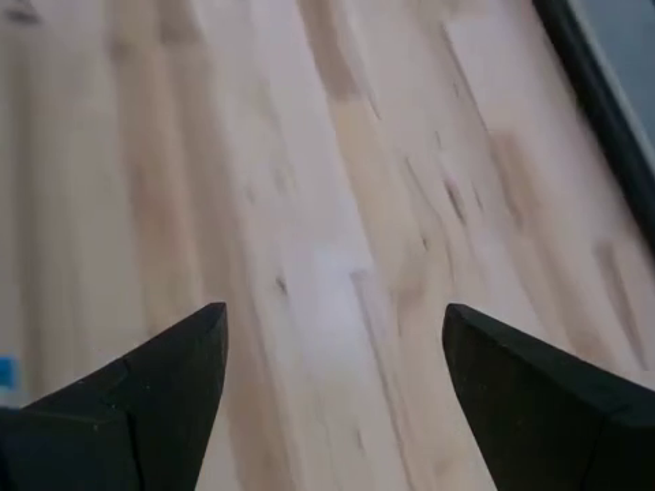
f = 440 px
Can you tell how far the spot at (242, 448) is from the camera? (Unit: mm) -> 295 millimeters
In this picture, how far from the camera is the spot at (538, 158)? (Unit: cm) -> 39.6 centimeters
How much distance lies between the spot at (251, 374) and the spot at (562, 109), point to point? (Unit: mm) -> 359 millimeters
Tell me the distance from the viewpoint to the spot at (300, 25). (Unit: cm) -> 41.2 centimeters
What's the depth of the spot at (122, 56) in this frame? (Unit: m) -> 0.378 meters
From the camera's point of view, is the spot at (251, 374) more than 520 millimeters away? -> no
